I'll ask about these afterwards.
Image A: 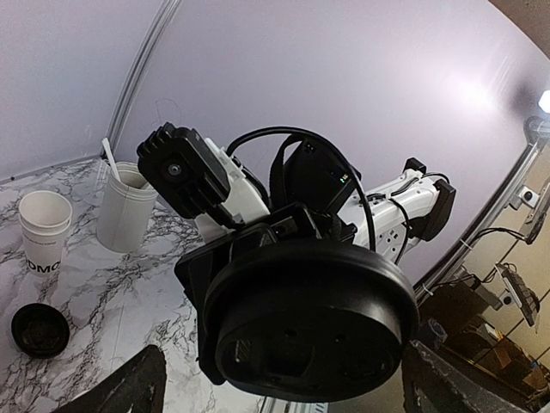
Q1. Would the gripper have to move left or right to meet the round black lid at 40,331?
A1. left

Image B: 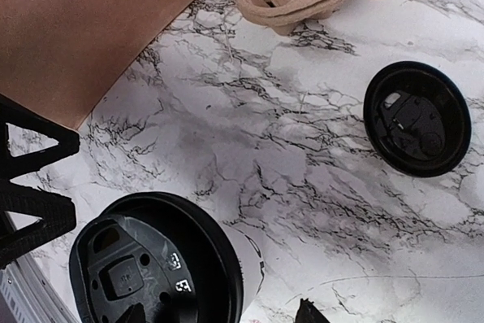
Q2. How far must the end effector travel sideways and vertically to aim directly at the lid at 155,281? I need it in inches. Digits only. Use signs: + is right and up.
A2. (-1.0, 0.3)

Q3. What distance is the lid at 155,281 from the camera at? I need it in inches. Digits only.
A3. 4.0

